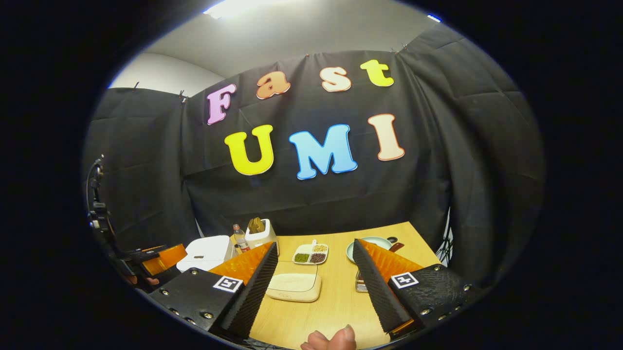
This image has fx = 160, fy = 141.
> In the actual world, point (x=263, y=220) is how far from point (x=236, y=130)? Tell me briefly.
About 66.3 cm, straight-line.
> From the camera, how far is point (x=327, y=65)? Tell me briefly.
80.4 cm.
> Pick the farther one: point (x=263, y=220) or point (x=234, y=182). Tell me briefly.
Point (x=234, y=182), I'd say.
> How far is it from point (x=186, y=199) over to point (x=327, y=65)? Tell me briefly.
Just about 156.0 cm.
> Depth to point (x=186, y=199), please. Tell me briefly.
It's roughly 95.8 cm from the lens.
> Say the depth of point (x=384, y=214). Tell me briefly.
Close to 87.8 cm.
> How far off is point (x=304, y=174) from whoever took this picture? Tell me briefly.
Its depth is about 91.4 cm.
